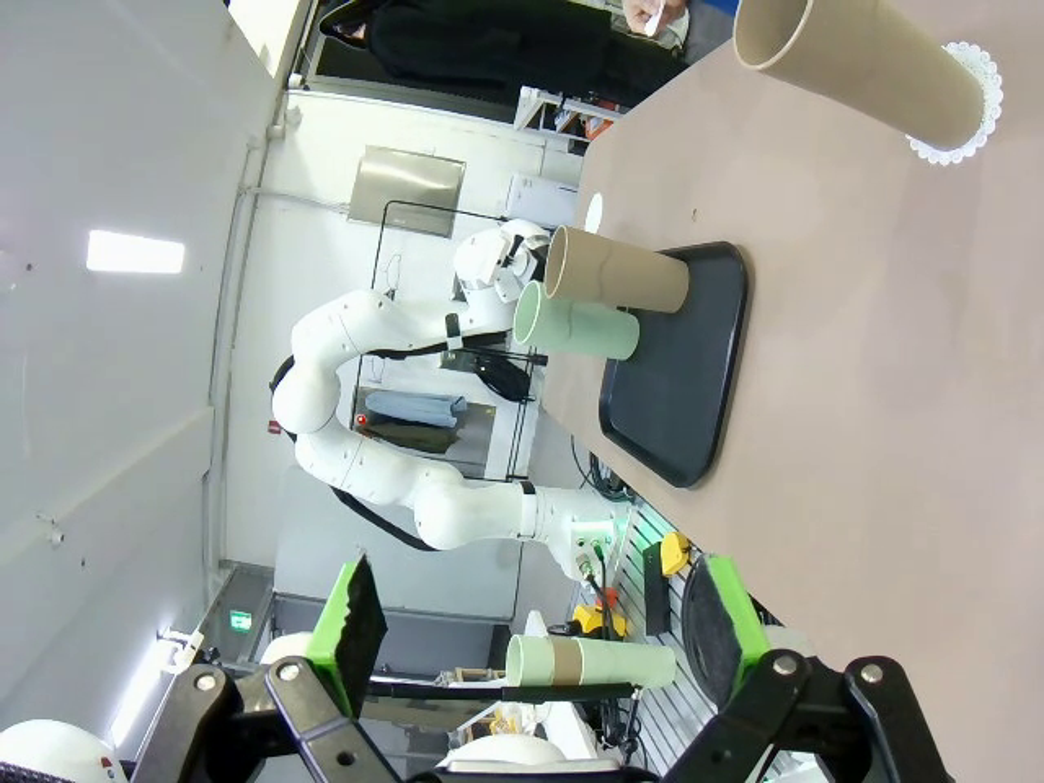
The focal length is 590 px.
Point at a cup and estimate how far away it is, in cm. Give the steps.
Position in the image: (557, 325)
Edges: (517, 308), (634, 349)
Size in pixels = sqrt((634 - 517)^2 + (349 - 308)^2) = 124 px
Physical size: about 17.2 cm
Depth = focal length * physical size / size in pixels = 590 * 17.2 / 124 = 81.8 cm
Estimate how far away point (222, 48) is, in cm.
283.8
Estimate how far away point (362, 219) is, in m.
4.134
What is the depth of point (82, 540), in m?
2.244
